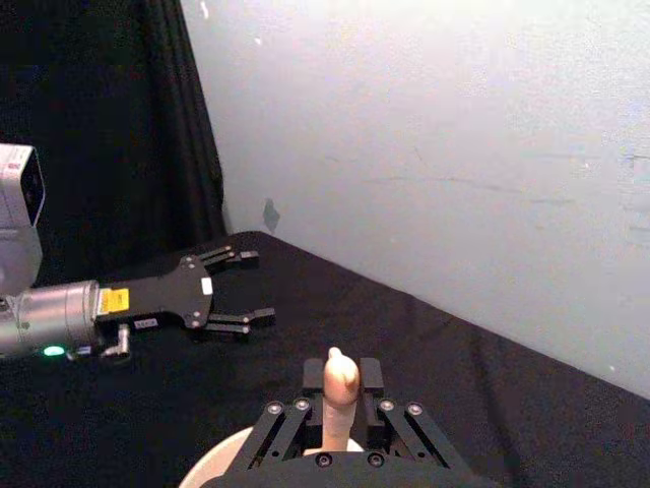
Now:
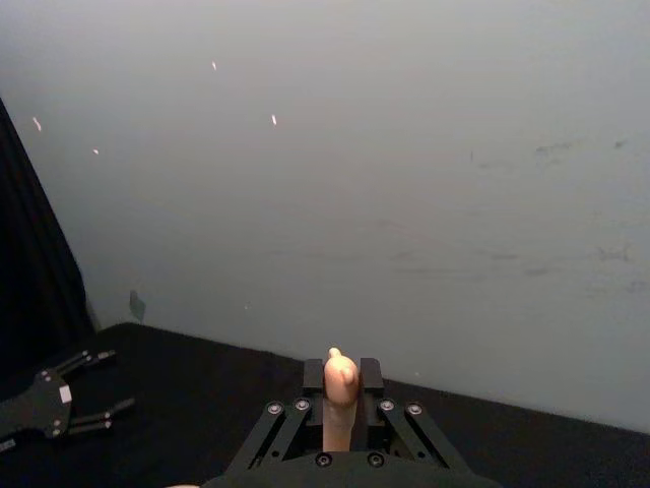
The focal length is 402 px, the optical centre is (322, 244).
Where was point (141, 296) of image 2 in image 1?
[277, 206]
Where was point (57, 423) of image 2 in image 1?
[197, 314]
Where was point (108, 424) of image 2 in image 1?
[245, 329]
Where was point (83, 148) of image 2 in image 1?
[245, 38]
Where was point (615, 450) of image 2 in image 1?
out of view
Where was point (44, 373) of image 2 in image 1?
[188, 259]
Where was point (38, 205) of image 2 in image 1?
[193, 99]
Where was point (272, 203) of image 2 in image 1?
[460, 115]
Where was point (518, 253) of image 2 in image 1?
out of view
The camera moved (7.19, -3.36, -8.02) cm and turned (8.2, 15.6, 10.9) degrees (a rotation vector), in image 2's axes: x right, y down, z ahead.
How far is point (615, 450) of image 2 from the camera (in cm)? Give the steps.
In image 1: out of view, so can't triangulate
Estimated depth: about 37.3 cm
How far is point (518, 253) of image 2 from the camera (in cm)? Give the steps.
In image 1: out of view, so can't triangulate
Estimated depth: about 40.0 cm
